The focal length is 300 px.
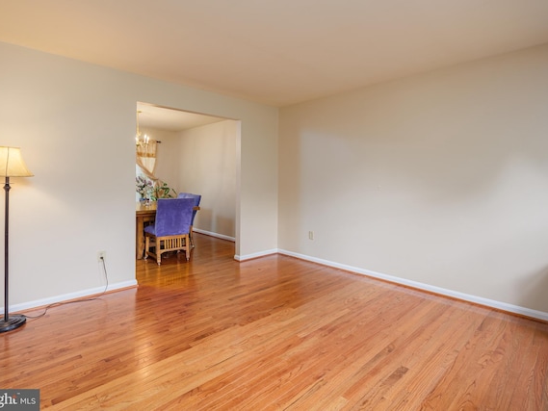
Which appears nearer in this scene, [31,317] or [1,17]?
[1,17]

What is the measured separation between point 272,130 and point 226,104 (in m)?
0.96

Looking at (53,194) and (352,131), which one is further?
(352,131)

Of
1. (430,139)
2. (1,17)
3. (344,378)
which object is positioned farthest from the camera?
(430,139)

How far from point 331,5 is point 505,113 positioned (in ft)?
6.56

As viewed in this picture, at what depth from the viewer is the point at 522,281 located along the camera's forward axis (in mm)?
2714

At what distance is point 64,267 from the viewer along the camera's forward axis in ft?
10.1

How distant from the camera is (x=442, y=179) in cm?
319

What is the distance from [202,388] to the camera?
5.82 feet

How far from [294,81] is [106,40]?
1.99 metres

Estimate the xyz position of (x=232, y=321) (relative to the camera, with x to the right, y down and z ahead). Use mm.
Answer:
(-367, 1030, 2647)

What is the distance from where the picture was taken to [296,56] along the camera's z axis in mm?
2905

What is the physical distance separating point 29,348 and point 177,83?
307 centimetres

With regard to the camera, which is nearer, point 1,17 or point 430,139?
point 1,17

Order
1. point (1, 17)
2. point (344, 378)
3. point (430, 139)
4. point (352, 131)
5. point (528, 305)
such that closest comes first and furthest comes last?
point (344, 378) → point (1, 17) → point (528, 305) → point (430, 139) → point (352, 131)

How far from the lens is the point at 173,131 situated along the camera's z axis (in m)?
7.55

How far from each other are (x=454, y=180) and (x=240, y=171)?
2.91m

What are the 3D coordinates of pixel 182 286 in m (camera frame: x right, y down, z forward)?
(-1.08, 0.96, 3.54)

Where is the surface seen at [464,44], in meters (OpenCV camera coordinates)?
(1.71, -1.44, 2.60)

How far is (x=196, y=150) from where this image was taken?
706 cm

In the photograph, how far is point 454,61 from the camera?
9.73ft

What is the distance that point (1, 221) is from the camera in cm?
277

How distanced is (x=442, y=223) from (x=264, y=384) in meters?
2.53
